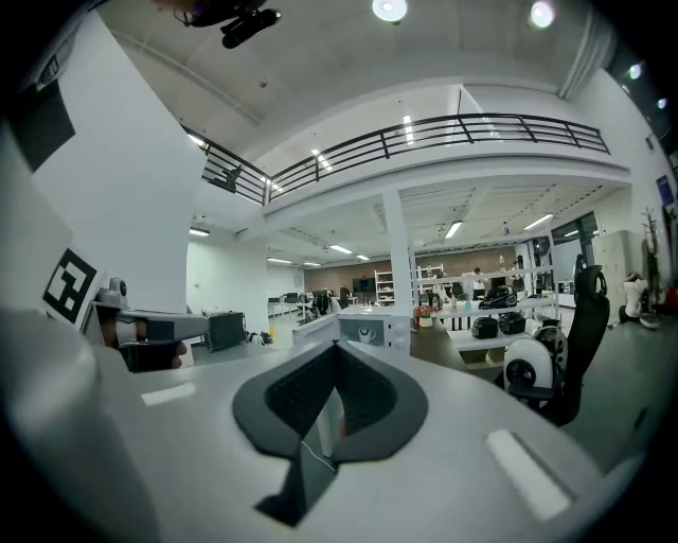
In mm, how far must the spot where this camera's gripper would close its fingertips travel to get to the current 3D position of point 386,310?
905

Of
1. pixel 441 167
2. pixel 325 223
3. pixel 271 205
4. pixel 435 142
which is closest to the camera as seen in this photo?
pixel 441 167

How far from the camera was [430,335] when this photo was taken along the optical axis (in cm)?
102.4

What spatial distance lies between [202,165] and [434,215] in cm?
390.0

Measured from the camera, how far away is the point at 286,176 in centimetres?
302.4

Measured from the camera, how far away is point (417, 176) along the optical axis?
171.9 centimetres

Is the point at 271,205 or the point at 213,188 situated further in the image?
the point at 271,205

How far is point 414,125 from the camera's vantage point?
189.5cm

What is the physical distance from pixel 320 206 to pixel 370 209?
81.3 cm

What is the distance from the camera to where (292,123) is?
2.785 meters

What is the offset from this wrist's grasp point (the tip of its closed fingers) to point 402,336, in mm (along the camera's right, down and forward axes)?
(329, 302, 629)

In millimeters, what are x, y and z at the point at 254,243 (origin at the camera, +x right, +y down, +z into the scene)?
(-2274, -624, 4064)

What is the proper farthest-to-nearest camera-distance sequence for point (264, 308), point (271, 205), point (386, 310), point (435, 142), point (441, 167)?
point (264, 308) > point (271, 205) > point (435, 142) > point (441, 167) > point (386, 310)

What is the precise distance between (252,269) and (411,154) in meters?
4.178

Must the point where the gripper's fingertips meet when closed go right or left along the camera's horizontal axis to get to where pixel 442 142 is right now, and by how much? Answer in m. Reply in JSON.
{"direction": "right", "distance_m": 1.522}

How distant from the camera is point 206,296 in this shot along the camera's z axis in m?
2.733

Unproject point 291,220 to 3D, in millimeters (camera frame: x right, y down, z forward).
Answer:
(-784, -784, 2604)

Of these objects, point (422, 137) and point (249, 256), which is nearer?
point (422, 137)

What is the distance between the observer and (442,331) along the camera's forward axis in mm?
1058

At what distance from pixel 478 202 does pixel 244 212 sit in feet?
13.370

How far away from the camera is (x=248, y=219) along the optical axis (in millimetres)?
2627

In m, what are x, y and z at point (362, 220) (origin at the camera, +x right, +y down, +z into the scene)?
(0.538, -1.004, 3.378)

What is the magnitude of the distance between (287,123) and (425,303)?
4.382m

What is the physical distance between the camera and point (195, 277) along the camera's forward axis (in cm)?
257.9

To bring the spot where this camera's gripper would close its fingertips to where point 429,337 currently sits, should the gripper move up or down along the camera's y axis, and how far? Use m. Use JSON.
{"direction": "down", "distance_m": 0.452}

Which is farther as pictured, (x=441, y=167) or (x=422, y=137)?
(x=422, y=137)

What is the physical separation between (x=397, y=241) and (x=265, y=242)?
3.863m
